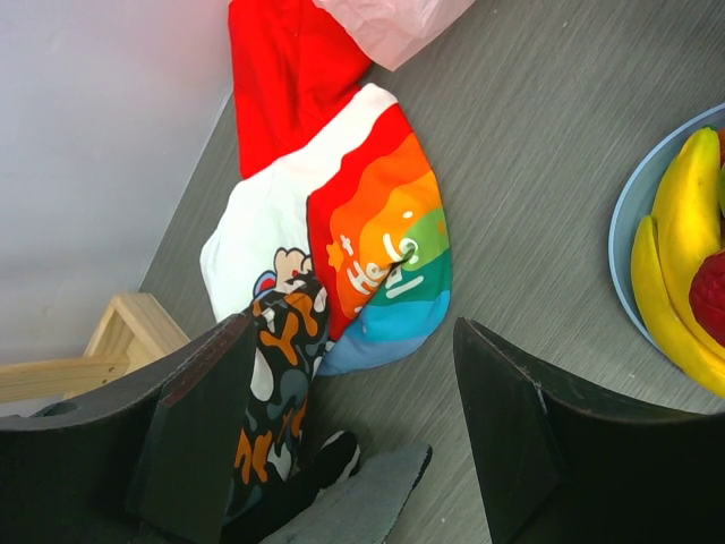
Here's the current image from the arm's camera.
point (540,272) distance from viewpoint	0.369 meters
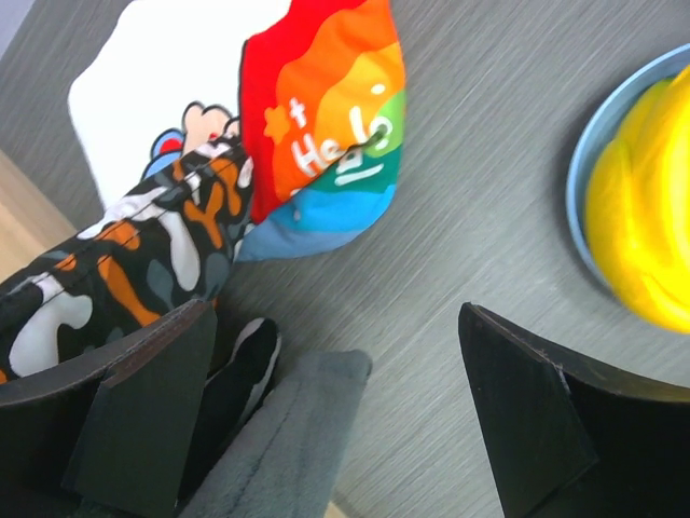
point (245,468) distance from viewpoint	0.199 meters
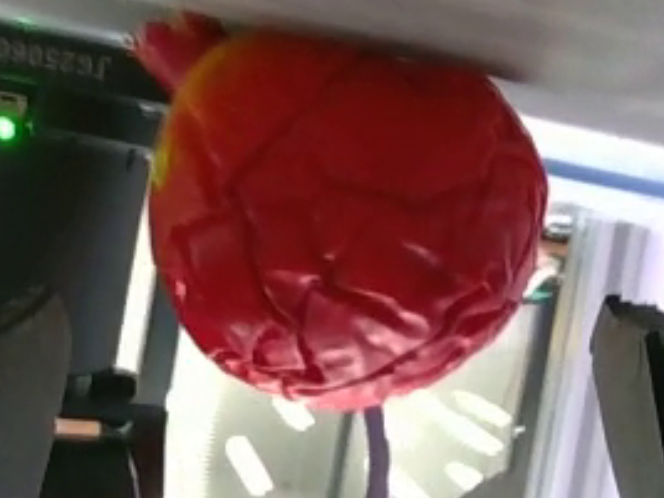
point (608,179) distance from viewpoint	0.263 meters
